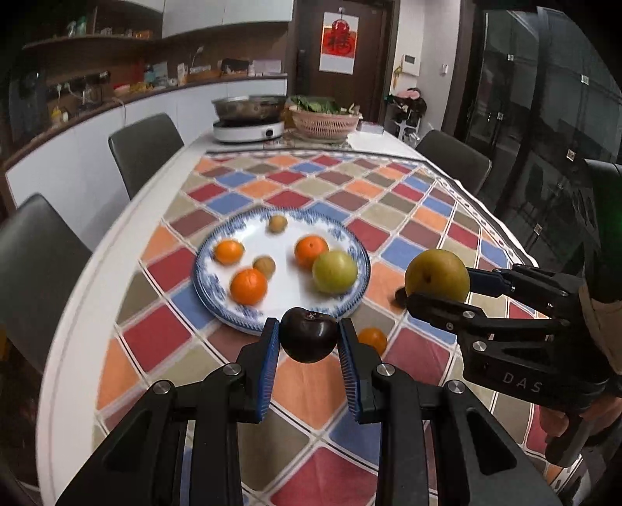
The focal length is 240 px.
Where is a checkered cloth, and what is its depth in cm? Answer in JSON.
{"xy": [388, 202], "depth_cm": 44.4}
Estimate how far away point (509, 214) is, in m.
1.131
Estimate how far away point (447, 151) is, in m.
0.701
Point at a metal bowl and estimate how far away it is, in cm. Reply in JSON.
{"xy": [248, 116], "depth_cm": 61.9}
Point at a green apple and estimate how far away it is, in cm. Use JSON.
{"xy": [334, 271], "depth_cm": 24.0}
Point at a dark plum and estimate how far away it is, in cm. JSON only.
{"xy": [308, 334], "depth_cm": 10.5}
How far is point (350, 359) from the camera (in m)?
0.083
